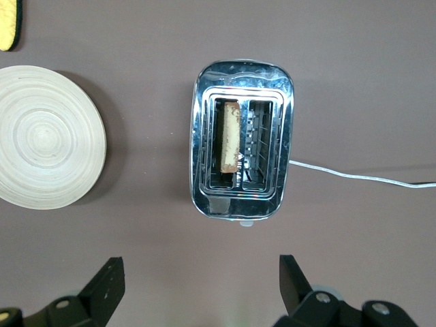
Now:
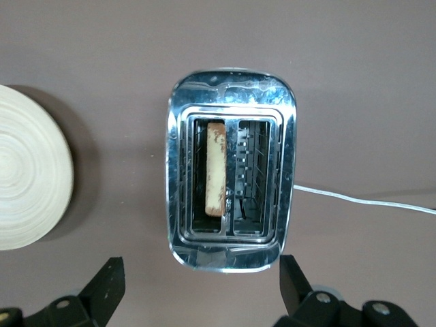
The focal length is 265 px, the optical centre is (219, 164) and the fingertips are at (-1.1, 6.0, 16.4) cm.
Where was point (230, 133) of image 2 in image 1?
[242, 110]
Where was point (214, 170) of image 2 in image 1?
[231, 135]
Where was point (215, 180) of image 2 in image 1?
[232, 142]
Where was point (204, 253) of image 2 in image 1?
[219, 204]
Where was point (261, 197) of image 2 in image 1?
[264, 163]
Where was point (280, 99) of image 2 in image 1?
[281, 84]
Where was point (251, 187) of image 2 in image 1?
[255, 157]
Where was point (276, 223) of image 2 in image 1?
[276, 182]
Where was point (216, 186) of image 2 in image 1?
[232, 147]
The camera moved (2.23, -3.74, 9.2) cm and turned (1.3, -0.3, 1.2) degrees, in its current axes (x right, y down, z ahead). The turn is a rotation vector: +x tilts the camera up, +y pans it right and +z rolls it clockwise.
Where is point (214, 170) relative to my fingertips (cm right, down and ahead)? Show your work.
In image 1: (231, 135)
Lens distortion: small
Without the rotation = (231, 135) rotated by (-1.3, 0.3, -1.2) degrees = (232, 141)
Parallax in y = 141 - 170 = -29 px
Pixels from centre = 141 - 164 = -23 px
Depth = (focal length * move down - pixels from centre * move ahead) / parallax = (265 * (-3.74) - (-23) * 9.2) / (-29) = (-991.1 - (-211.6)) / (-29) = -779.5 / (-29) = 26.9 cm
Right of the camera = (x - centre x) * depth / focal length = (214 - 219) * 26.9 / 265 = -0.5 cm
Down from the camera = (y - centre y) * depth / focal length = (170 - 164) * 26.9 / 265 = 0.6 cm
Offset = (right, down, depth) - fingertips = (-0.5, 0.6, 26.9) - (-1.1, 6.0, 16.4) = (0.6, -5.4, 10.5) cm
Would closing now pinch that exact spot? no
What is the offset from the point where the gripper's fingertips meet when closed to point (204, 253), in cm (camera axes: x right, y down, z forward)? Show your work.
In image 1: (219, 204)
Lens distortion: small
Without the rotation = (219, 204) rotated by (-1.3, 0.3, -1.2) degrees = (221, 210)
Parallax in y = 210 - 253 = -43 px
Pixels from centre = 210 - 164 = 46 px
Depth = (focal length * move down - pixels from centre * move ahead) / parallax = (265 * (-3.74) - 46 * 9.2) / (-43) = (-991.1 - 423.2) / (-43) = -1414.3 / (-43) = 32.9 cm
Right of the camera = (x - centre x) * depth / focal length = (204 - 219) * 32.9 / 265 = -1.9 cm
Down from the camera = (y - centre y) * depth / focal length = (253 - 164) * 32.9 / 265 = 11.0 cm
Offset = (right, down, depth) - fingertips = (-1.9, 11.0, 32.9) - (-1.1, 6.0, 16.4) = (-0.8, 5.0, 16.5) cm
Would closing now pinch that exact spot? no
